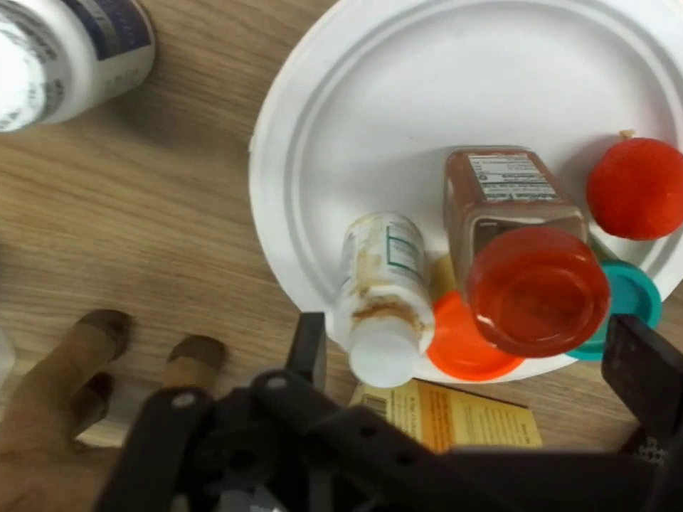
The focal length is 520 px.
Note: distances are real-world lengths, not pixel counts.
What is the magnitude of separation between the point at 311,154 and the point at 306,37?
0.176 feet

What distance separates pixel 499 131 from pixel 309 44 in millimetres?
95

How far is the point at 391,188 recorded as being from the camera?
10.21 inches

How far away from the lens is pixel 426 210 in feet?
0.87

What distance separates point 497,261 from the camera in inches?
6.15

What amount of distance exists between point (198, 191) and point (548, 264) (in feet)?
0.60

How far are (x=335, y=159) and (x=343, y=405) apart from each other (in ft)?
0.55

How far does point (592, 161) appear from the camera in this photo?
0.801 ft

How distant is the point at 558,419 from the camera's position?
329 mm

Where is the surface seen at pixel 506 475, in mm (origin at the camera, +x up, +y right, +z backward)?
(-38, 28, -88)

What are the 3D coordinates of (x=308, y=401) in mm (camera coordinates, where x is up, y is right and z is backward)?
(-30, -7, -108)

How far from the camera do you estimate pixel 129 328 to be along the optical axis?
32.0 cm

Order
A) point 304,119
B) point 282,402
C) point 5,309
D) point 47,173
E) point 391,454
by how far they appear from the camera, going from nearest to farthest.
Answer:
point 391,454, point 282,402, point 304,119, point 47,173, point 5,309

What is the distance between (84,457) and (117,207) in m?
0.12

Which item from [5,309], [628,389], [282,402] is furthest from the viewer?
[5,309]

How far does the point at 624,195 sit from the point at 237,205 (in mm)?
183

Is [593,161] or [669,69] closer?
[669,69]

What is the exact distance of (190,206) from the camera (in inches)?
10.87

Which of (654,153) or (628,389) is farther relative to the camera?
(654,153)

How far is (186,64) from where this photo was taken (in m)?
0.24

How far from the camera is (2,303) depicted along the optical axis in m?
0.32

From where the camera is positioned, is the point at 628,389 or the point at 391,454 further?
the point at 628,389

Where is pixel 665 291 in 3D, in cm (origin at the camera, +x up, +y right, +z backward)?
(-1.8, 16.3, -25.4)
